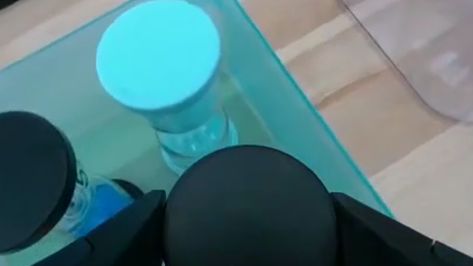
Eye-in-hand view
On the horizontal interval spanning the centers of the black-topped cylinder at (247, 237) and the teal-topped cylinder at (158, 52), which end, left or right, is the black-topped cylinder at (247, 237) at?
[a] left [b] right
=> [b]
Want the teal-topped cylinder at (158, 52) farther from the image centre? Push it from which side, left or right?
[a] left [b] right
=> [b]
